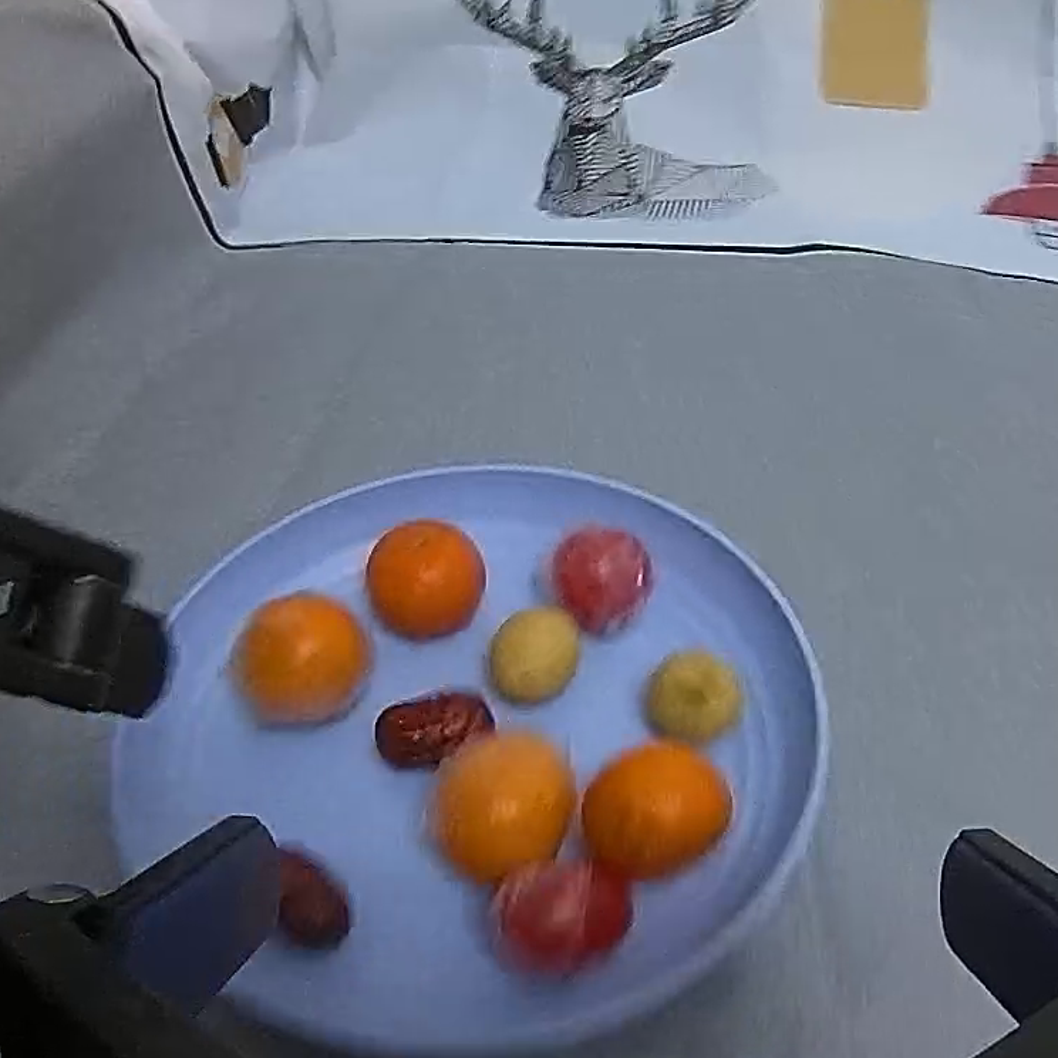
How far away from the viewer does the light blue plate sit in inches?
Around 9.7 inches
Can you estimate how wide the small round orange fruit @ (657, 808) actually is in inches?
Around 1.5 inches
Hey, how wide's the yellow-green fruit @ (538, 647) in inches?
Around 1.0 inches
